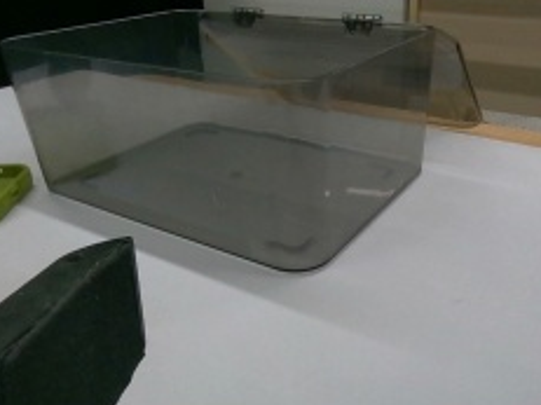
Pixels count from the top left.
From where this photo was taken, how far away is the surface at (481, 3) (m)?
1.307 meters
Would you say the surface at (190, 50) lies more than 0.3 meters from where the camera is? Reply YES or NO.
YES
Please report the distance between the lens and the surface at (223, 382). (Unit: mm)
196 millimeters
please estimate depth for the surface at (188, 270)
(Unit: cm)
26.7 centimeters
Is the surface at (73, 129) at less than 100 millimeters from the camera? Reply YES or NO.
NO
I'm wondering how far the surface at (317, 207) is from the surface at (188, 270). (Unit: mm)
76 millimeters
